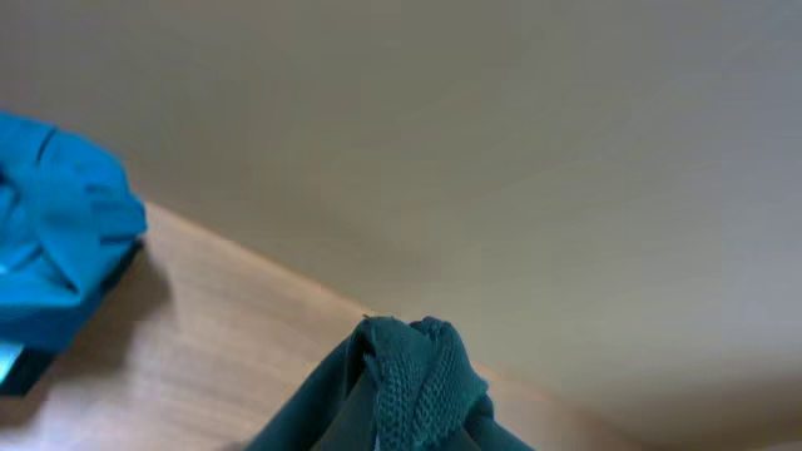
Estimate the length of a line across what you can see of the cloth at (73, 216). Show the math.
True size: about 21.9 cm
Endpoints: (73, 134), (73, 335)
Size in pixels = 335 - 134 = 201 px
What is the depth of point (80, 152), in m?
0.437
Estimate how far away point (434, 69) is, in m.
0.447
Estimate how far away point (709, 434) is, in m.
0.821
